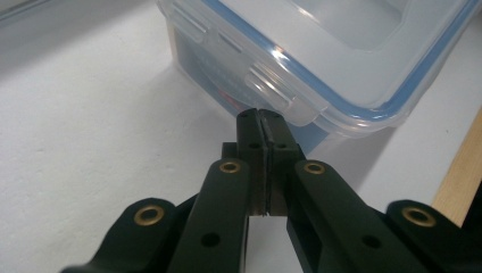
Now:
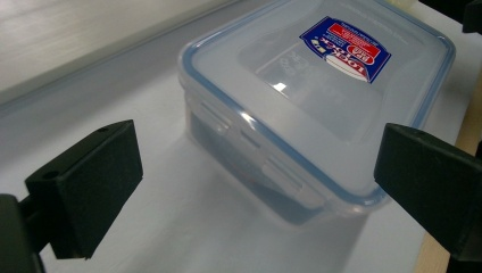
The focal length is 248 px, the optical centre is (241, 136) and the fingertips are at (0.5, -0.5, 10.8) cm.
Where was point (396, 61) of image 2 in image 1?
out of view
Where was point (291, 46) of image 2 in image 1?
out of view
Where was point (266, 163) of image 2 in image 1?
[249, 72]
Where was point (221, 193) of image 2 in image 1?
[210, 127]
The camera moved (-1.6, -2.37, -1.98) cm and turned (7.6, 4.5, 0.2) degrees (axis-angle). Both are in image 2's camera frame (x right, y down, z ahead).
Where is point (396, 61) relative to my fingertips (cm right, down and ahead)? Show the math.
In image 1: out of view, so can't triangulate
Depth ≈ 16.6 cm
Right of the camera = (x - centre x) * depth / focal length = (396 - 241) * 16.6 / 248 = 10.4 cm
Down from the camera = (y - centre y) * depth / focal length = (61 - 136) * 16.6 / 248 = -5.0 cm
From the fingertips = (right, down, depth) - fingertips = (10.4, -5.0, 16.6) - (0.5, -0.5, 10.8) = (9.9, -4.5, 5.8) cm
Would closing now pinch that exact spot? no
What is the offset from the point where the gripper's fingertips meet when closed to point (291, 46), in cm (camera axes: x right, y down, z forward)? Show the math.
In image 1: out of view, so can't triangulate
Depth ≈ 14.9 cm
Right of the camera = (x - centre x) * depth / focal length = (291 - 241) * 14.9 / 248 = 3.0 cm
Down from the camera = (y - centre y) * depth / focal length = (46 - 136) * 14.9 / 248 = -5.4 cm
From the fingertips = (right, down, depth) - fingertips = (3.0, -5.4, 14.9) - (0.5, -0.5, 10.8) = (2.5, -4.9, 4.1) cm
Would closing now pinch that exact spot? no
